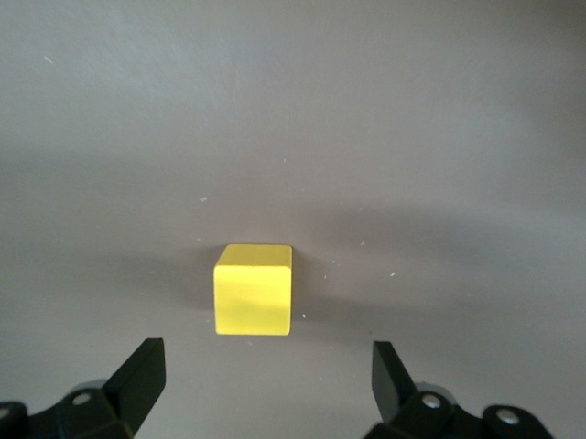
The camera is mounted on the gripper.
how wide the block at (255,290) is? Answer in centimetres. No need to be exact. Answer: 5
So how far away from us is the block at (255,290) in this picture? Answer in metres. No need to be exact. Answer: 0.24
